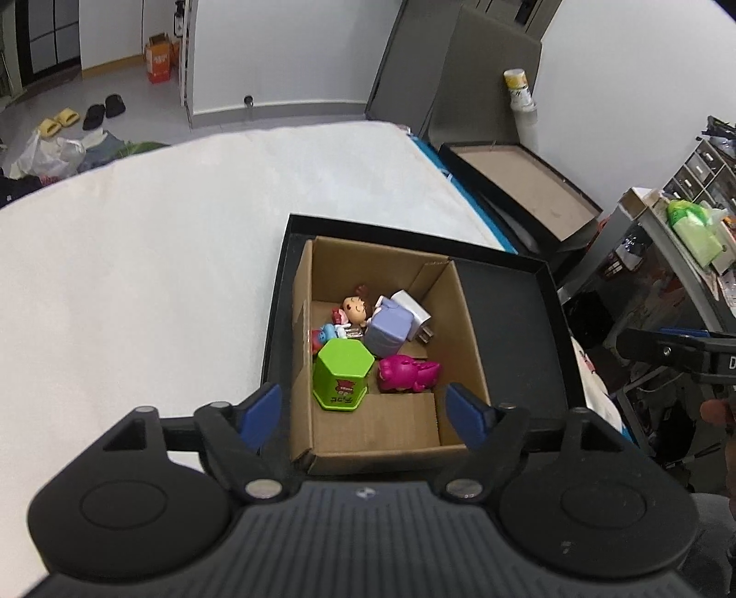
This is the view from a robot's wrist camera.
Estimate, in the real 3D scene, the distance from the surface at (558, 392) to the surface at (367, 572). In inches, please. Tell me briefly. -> About 19.1 inches, straight-line.
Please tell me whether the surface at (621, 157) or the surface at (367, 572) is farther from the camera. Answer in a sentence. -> The surface at (621, 157), it's more distant.
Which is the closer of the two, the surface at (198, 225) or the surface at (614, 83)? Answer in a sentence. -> That would be the surface at (198, 225).
